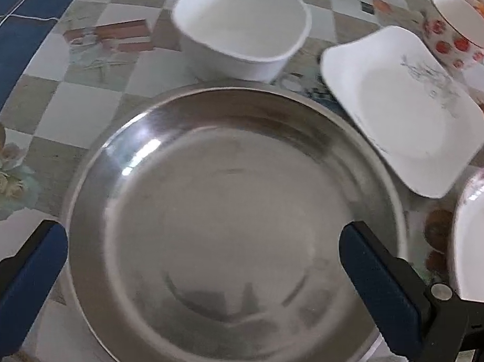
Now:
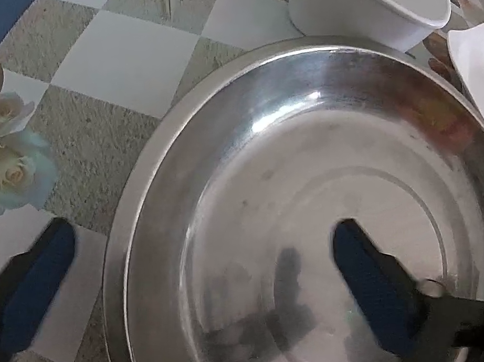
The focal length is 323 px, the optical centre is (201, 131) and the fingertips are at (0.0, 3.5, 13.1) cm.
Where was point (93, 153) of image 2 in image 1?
[60, 174]
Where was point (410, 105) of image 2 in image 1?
[274, 119]
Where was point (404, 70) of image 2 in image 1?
[262, 95]
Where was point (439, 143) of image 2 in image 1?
[307, 144]
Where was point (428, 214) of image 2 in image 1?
[295, 199]
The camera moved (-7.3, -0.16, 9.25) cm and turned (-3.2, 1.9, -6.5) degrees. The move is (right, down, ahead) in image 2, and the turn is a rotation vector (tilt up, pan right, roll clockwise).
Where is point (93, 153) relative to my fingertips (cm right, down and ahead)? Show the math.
Same point in image 1: (60, 174)
Lens distortion: too large to triangulate
Estimated depth ≈ 14.5 cm
Right of the camera ≈ -5.1 cm
Down from the camera ≈ 1.0 cm
Offset = (right, down, depth) − fingertips = (-5.1, 1.0, 14.5) − (0.0, 3.5, 13.1) = (-5.1, -2.5, 1.4) cm
Would the fingertips close on that exact spot? no
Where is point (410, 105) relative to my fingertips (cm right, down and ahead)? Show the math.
Same point in image 1: (274, 119)
Lens distortion: too large to triangulate
Estimated depth ≈ 16.4 cm
Right of the camera ≈ 12.6 cm
Down from the camera ≈ -1.5 cm
Offset = (right, down, depth) − fingertips = (12.6, -1.5, 16.4) − (0.0, 3.5, 13.1) = (12.6, -5.0, 3.3) cm
Would the fingertips close on that exact spot? no
